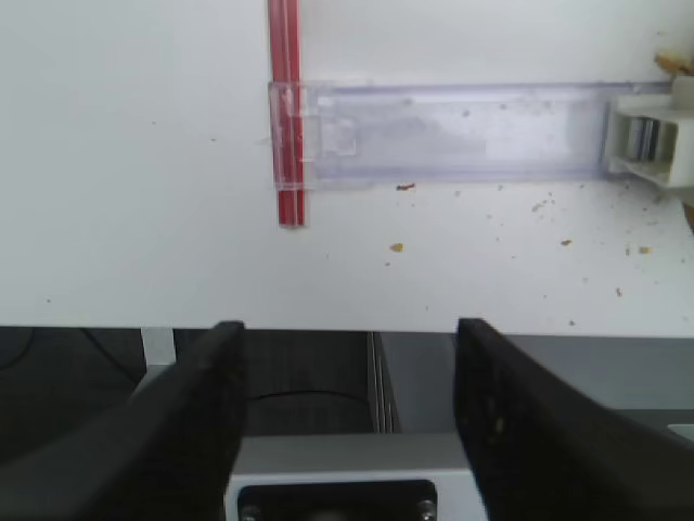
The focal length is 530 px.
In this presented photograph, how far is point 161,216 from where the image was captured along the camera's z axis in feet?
0.707

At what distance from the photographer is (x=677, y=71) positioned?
0.625 ft

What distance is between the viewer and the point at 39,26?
19.3 centimetres

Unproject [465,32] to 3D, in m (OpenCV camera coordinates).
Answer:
(0.041, -0.072, 0.188)

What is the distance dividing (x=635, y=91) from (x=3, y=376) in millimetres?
1146

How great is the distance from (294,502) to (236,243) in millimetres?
112

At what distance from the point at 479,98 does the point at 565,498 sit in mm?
155

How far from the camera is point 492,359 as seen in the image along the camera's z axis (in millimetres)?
95

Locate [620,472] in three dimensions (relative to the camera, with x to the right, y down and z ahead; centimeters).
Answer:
(3.1, 2.7, 6.1)

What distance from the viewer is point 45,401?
1.018 meters

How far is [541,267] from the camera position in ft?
0.714

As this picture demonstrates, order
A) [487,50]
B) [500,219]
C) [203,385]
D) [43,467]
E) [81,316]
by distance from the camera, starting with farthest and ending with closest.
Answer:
[81,316] → [500,219] → [487,50] → [203,385] → [43,467]

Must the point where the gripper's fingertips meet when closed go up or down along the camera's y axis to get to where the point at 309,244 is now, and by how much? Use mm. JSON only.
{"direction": "up", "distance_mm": 24}

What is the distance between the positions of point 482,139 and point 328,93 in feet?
0.197

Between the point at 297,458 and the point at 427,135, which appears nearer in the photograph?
the point at 427,135

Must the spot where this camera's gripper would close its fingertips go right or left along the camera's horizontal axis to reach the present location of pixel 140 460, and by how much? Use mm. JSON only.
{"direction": "left", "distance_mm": 26}

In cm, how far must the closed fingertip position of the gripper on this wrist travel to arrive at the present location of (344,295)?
10.4

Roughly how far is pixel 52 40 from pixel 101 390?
37.38 inches

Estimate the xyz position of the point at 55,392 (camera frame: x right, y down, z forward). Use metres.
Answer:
(-0.551, 0.294, 1.009)

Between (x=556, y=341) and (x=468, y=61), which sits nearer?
(x=468, y=61)

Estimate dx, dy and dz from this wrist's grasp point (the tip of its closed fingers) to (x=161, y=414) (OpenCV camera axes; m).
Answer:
(-0.029, -0.002, -0.042)

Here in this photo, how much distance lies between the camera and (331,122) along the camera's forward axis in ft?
0.657

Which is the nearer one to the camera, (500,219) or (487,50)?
(487,50)

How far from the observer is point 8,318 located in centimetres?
23.4

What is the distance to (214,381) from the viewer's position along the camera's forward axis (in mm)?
95

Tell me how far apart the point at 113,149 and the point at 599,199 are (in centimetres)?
18.9

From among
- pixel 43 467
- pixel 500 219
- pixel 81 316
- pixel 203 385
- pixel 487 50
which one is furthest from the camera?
pixel 81 316
